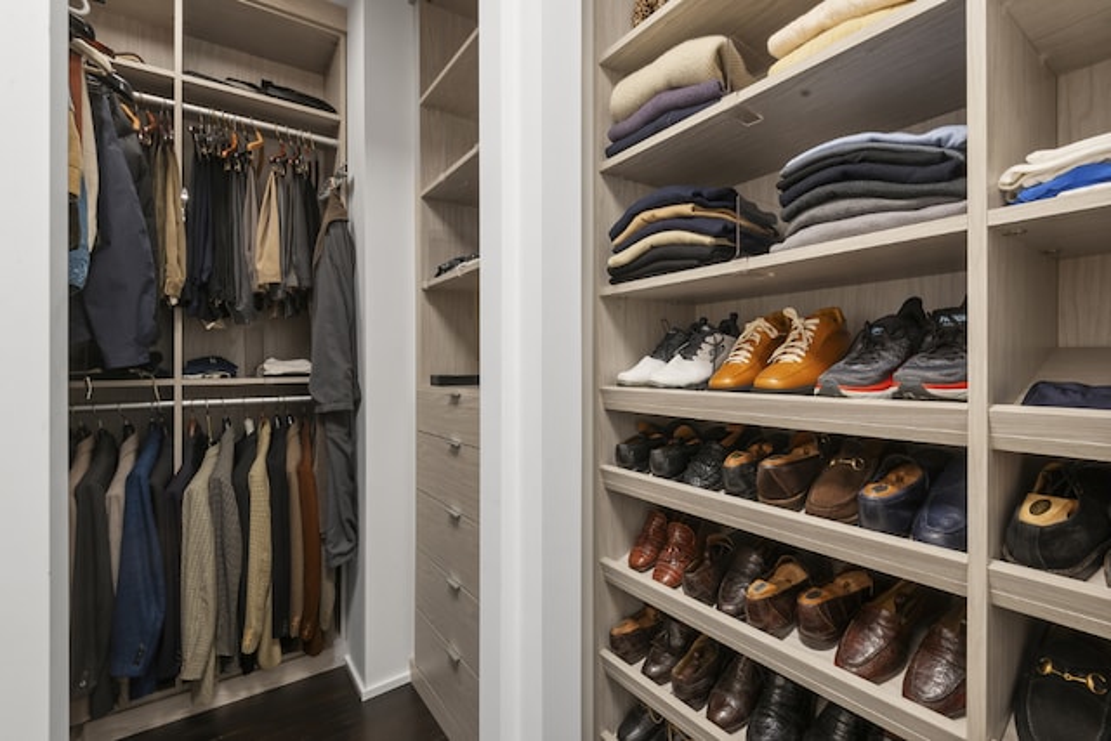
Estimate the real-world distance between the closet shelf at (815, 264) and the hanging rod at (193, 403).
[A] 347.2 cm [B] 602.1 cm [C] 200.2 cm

C

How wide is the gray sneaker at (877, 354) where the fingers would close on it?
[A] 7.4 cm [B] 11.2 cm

B

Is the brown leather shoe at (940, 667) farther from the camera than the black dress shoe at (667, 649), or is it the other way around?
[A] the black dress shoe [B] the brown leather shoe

A

